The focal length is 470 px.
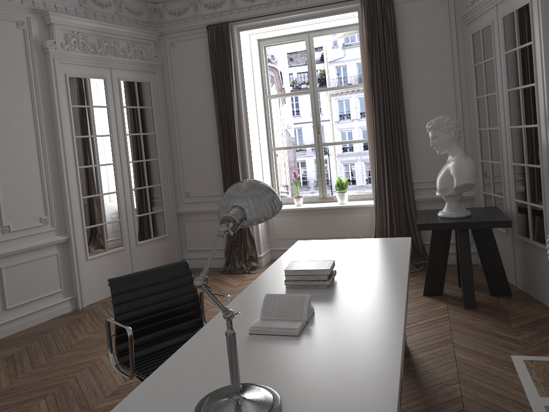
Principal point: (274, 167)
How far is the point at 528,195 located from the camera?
161 inches

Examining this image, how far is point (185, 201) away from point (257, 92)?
1.76m

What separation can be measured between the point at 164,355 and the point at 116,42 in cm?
424

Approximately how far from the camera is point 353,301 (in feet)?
7.69

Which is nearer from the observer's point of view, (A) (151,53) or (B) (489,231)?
(B) (489,231)

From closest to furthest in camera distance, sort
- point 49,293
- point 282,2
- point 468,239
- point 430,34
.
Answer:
point 468,239
point 49,293
point 430,34
point 282,2

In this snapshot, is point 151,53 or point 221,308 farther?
point 151,53

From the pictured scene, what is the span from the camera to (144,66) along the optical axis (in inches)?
236

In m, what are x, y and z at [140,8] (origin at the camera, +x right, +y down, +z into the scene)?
(-1.72, -2.03, 6.05)

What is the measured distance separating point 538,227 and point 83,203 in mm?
4473

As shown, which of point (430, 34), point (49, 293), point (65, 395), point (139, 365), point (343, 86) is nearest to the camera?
point (139, 365)

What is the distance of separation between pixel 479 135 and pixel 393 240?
209 centimetres

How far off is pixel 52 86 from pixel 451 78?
4308mm

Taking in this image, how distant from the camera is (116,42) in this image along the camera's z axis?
5.65m

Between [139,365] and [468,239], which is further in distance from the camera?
[468,239]

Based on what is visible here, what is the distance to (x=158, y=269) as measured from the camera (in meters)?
2.70

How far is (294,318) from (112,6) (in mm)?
4864

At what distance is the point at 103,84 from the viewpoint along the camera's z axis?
5.49 meters

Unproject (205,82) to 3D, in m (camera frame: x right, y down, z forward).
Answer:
(-0.90, -1.10, 6.16)

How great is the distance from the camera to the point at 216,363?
180cm

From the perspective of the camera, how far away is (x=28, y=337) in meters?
4.36

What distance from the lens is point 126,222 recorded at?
5.65 metres

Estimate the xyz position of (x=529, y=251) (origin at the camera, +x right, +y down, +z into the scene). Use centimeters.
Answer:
(224, 74, 416)
